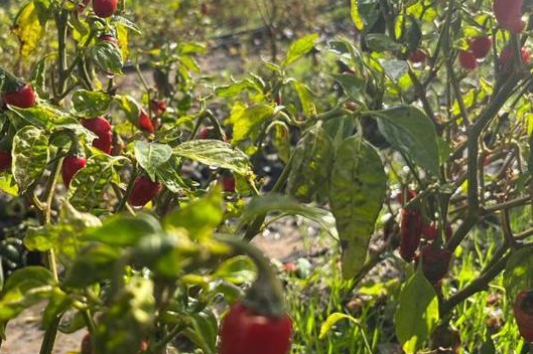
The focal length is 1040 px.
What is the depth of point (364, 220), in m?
0.613
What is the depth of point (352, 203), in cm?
61.3
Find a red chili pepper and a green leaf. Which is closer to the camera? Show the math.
Red chili pepper: pixel (252, 353), depth: about 46.9 cm
Green leaf: pixel (356, 199), depth: about 61.2 cm
Depths: 46.9 < 61.2
Answer: red chili pepper
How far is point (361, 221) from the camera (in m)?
0.614
